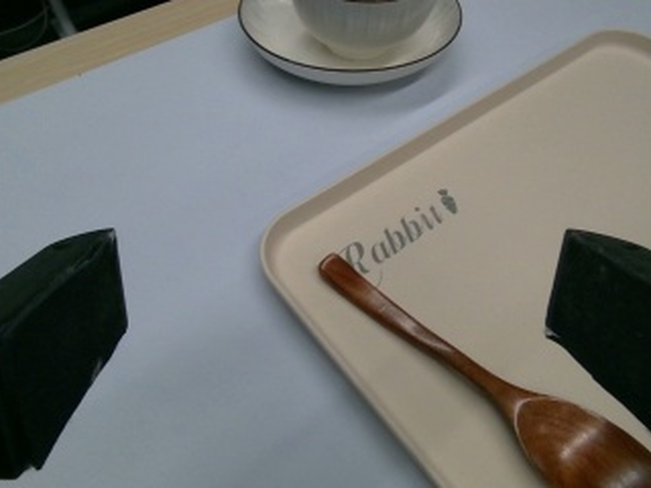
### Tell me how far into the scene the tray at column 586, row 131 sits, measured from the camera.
325 mm

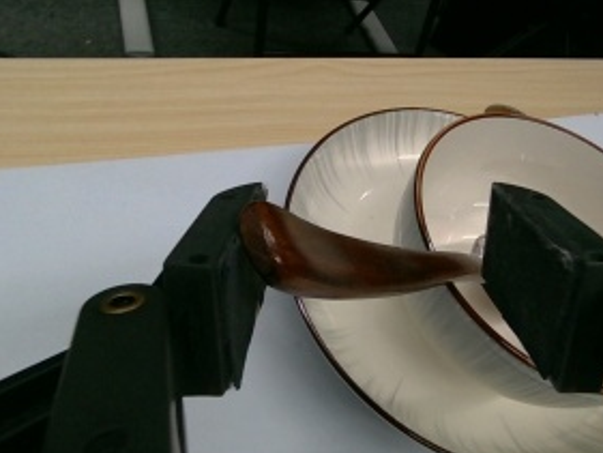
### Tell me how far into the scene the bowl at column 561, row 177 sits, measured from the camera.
192 mm

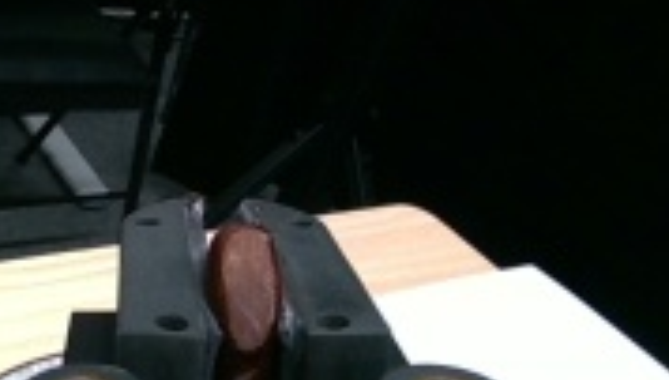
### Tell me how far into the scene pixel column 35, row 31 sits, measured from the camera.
1088 mm

